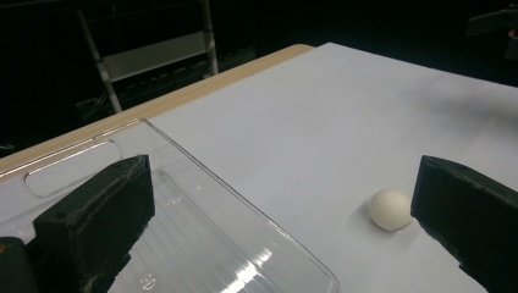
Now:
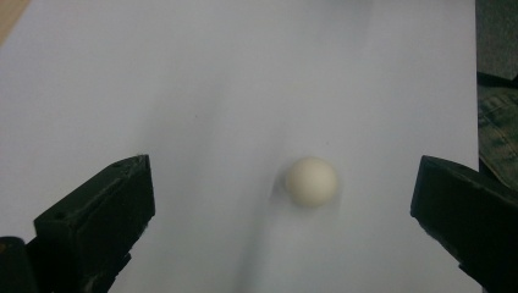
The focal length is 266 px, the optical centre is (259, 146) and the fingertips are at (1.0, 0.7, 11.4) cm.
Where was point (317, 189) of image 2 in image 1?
[392, 209]
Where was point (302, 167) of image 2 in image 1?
[382, 195]
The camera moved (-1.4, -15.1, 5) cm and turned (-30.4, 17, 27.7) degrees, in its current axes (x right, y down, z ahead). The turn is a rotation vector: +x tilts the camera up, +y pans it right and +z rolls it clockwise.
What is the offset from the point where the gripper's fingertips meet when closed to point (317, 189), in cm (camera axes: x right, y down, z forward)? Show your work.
Same point in image 1: (392, 209)
Lens distortion: small
Without the rotation = (392, 209) rotated by (30.4, -17, -27.7) degrees = (290, 20)
Shift in y = 20 - 189 = -169 px
Pixels from centre = 20 - 146 = -126 px
Depth = (focal length · move down - pixels from centre · move ahead) / shift = (266 · (-15.1) - (-126) · 5) / (-169) = (-4016.6 - (-630)) / (-169) = -3386.6 / (-169) = 20.0 cm
Right of the camera = (x - centre x) · depth / focal length = (317 - 259) · 20.0 / 266 = 4.4 cm
Down from the camera = (y - centre y) · depth / focal length = (189 - 146) · 20.0 / 266 = 3.2 cm
Offset = (right, down, depth) - fingertips = (4.4, 3.2, 20.0) - (1.0, 0.7, 11.4) = (3.4, 2.5, 8.6) cm
Between the fingers? no
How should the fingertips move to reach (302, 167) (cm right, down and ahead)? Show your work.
Same point in image 1: (382, 195)
Lens distortion: small
Without the rotation = (382, 195) rotated by (30.4, -17, -27.7) degrees = (277, 10)
Shift in y = 10 - 167 = -157 px
Pixels from centre = 10 - 146 = -136 px
Depth = (focal length · move down - pixels from centre · move ahead) / shift = (266 · (-15.1) - (-136) · 5) / (-157) = (-4016.6 - (-680)) / (-157) = -3336.6 / (-157) = 21.3 cm
Right of the camera = (x - centre x) · depth / focal length = (302 - 259) · 21.3 / 266 = 3.4 cm
Down from the camera = (y - centre y) · depth / focal length = (167 - 146) · 21.3 / 266 = 1.7 cm
Offset = (right, down, depth) - fingertips = (3.4, 1.7, 21.3) - (1.0, 0.7, 11.4) = (2.4, 1.0, 9.9) cm
Between the fingers? no
